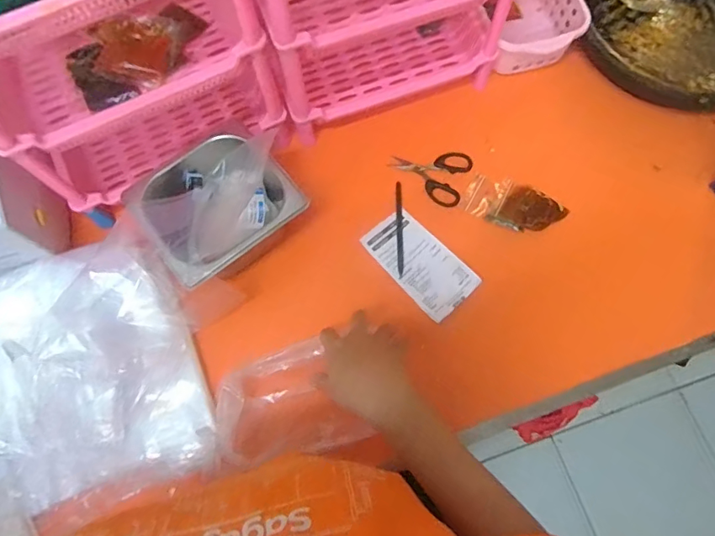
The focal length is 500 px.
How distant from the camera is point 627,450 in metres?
1.71

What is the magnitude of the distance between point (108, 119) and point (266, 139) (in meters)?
0.17

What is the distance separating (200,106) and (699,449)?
5.744 feet

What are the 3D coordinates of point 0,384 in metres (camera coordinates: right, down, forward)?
(-0.424, 0.138, 0.592)

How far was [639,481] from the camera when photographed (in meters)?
1.72

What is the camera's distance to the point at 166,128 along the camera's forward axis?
2.433ft

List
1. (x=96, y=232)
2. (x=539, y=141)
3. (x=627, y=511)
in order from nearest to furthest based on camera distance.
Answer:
(x=96, y=232) < (x=539, y=141) < (x=627, y=511)

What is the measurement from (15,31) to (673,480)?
200.5cm

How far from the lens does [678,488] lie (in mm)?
1616

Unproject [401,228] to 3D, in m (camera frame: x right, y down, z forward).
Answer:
(0.062, -0.056, 0.697)

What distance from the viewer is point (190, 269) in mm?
567

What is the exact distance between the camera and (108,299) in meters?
0.61

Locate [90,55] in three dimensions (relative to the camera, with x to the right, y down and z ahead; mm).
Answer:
(-318, -253, 594)

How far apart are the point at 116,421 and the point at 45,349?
114mm

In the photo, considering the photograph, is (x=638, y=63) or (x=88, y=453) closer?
(x=88, y=453)

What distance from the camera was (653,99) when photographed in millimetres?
779

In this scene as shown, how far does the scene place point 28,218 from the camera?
0.61 m

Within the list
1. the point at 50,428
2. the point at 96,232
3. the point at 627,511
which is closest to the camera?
the point at 50,428

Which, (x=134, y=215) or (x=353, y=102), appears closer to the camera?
(x=134, y=215)

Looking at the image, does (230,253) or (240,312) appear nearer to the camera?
(230,253)

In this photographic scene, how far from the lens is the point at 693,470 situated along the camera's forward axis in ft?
5.19

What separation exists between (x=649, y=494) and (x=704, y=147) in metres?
1.45

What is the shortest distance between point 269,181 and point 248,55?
17.7 centimetres
